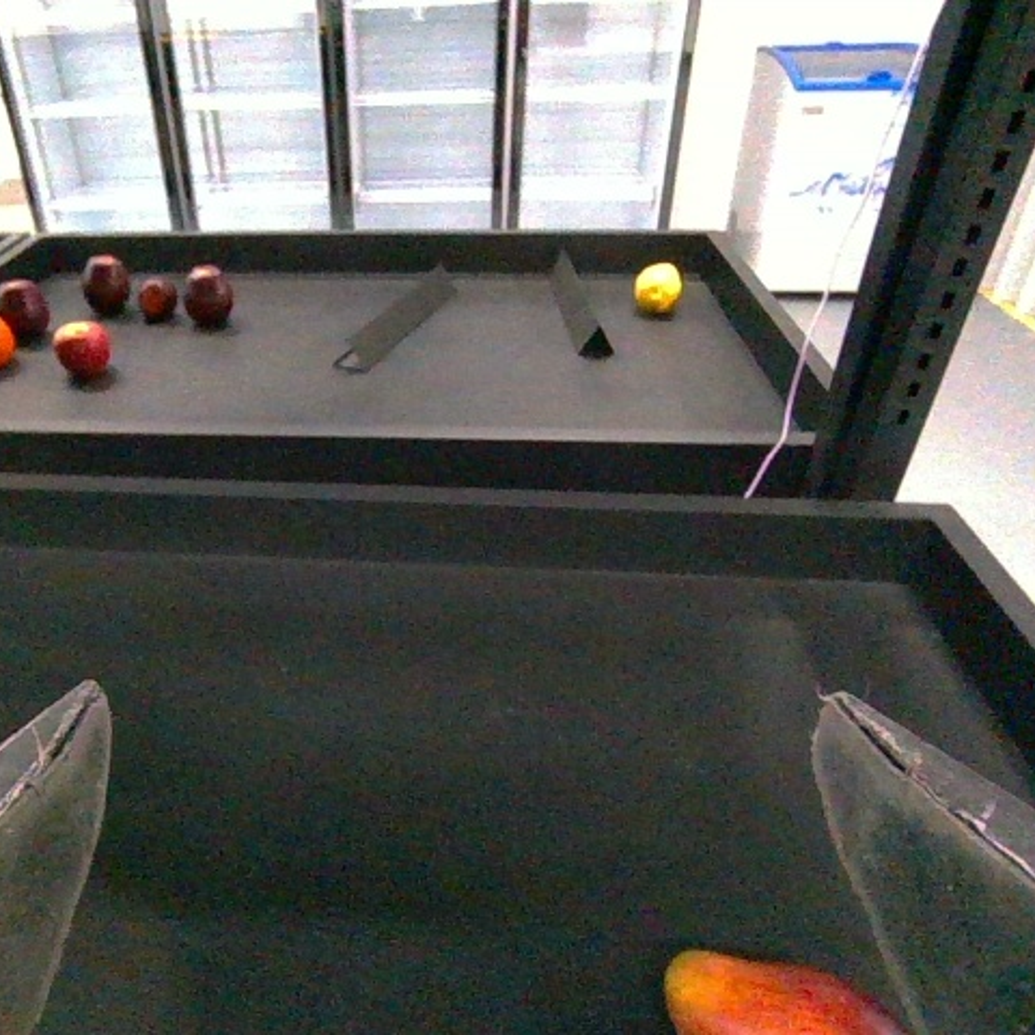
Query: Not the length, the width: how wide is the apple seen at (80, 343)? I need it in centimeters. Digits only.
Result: 7
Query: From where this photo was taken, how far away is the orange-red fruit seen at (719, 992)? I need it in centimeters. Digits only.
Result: 44
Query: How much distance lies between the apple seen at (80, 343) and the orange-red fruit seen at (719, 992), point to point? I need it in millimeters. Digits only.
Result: 1018
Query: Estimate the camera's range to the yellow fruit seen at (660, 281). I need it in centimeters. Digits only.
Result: 126
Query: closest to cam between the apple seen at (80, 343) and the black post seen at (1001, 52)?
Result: black post
